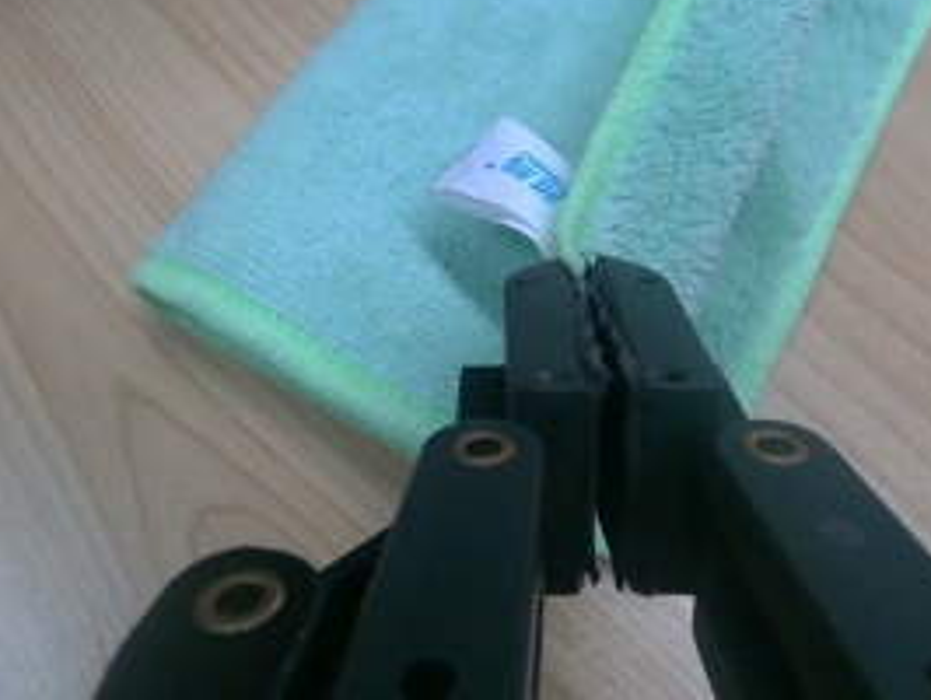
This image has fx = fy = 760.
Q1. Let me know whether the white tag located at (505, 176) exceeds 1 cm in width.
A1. yes

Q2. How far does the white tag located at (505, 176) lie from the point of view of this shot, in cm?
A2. 14.2 cm

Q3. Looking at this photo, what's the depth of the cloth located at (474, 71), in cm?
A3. 17.6 cm

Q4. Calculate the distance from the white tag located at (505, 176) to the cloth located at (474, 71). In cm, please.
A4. 4.5 cm

